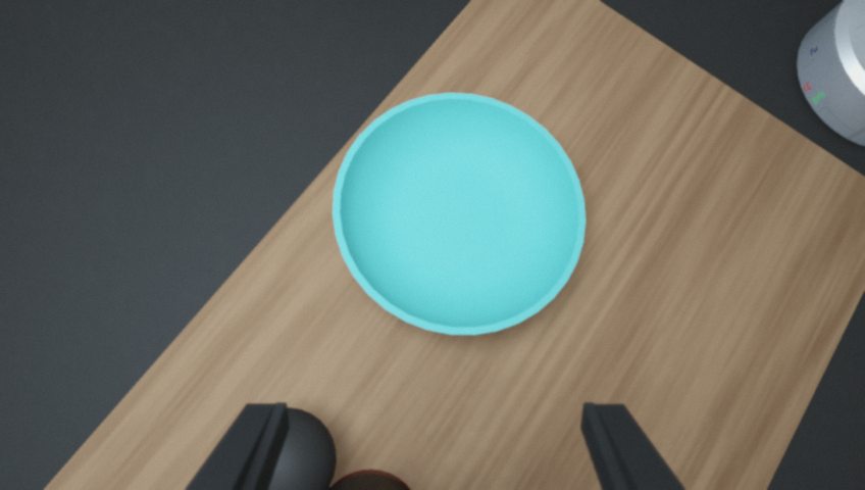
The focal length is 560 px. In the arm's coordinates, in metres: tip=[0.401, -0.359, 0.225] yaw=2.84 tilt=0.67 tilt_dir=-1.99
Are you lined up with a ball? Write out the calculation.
Ball: pixel (305, 454)
Where the gripper would land if lowered vertically: (407, 405)
Gap right in the picture ≈ -0.038 m
Gap up in the picture ≈ -0.017 m
Picture right, in the arm's axes = (cos(yaw), sin(yaw)) = (cos(2.84), sin(2.84)) = (-0.955, 0.297)
Picture up, in the arm's axes = (-sin(yaw), cos(yaw)) = (-0.297, -0.955)
Move = gap right × picture right + gap up × picture up = -0.038 × (-0.955, 0.297) + (-0.017) × (-0.297, -0.955) = (0.041, 0.005) m
New position = tip + move = (0.401, -0.359) + (0.041, 0.005) = (0.442, -0.354) m
Length of the move = √(0.041² + 0.005²) = 0.041 m
Lined up (within 0.02 m)? 0.041 ≥ 0.02, so no
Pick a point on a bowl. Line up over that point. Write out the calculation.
Bowl: pixel (459, 213)
Where the gripper would land if lowered vertically: (407, 405)
Gap right in the picture ≈ 0.024 m
Gap up in the picture ≈ 0.088 m
Picture right, in the arm's axes = (cos(yaw), sin(yaw)) = (cos(2.84), sin(2.84)) = (-0.955, 0.297)
Picture up, in the arm's axes = (-sin(yaw), cos(yaw)) = (-0.297, -0.955)
Move = gap right × picture right + gap up × picture up = 0.024 × (-0.955, 0.297) + 0.088 × (-0.297, -0.955) = (-0.049, -0.077) m
New position = tip + move = (0.401, -0.359) + (-0.049, -0.077) = (0.352, -0.436) m
Length of the move = √((-0.049)² + (-0.077)²) = 0.091 m
Lined up already (within 0.02 m)? 0.091 ≥ 0.02, so no
